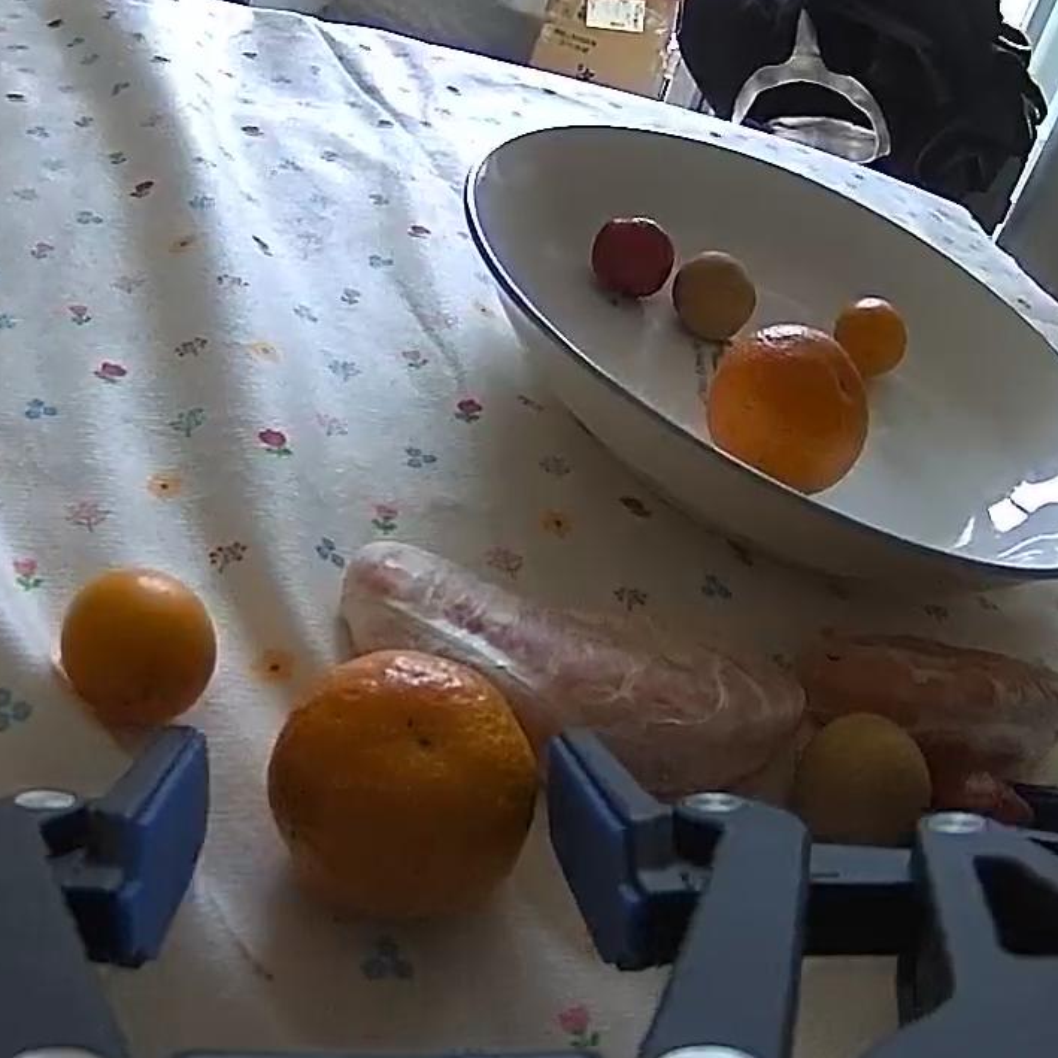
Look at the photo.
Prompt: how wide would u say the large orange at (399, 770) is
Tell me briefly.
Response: Maybe 3.8 centimetres.

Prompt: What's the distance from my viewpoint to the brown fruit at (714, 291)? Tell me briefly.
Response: 31.3 centimetres or so.

